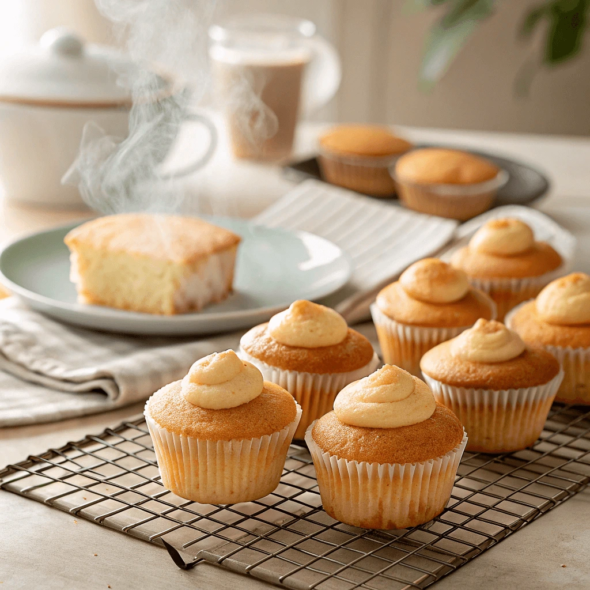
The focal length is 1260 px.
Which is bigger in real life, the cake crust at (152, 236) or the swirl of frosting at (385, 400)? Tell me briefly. The cake crust, at its longest.
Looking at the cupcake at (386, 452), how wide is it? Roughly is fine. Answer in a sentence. It measures about 7 cm.
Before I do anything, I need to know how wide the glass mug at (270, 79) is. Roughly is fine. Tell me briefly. Probably around 11 cm.
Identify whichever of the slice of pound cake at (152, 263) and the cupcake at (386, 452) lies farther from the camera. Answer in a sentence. That's the slice of pound cake.
